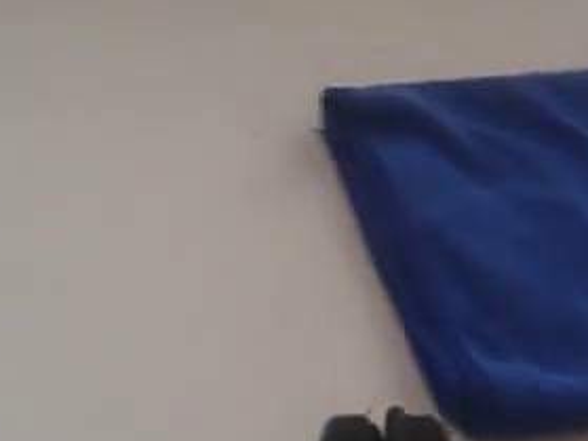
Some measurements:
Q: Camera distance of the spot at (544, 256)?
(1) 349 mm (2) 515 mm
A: 1
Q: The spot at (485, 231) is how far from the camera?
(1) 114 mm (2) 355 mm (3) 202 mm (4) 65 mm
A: 2
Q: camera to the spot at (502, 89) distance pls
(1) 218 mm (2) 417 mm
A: 2
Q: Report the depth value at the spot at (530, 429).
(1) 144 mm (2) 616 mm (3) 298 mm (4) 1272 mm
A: 3
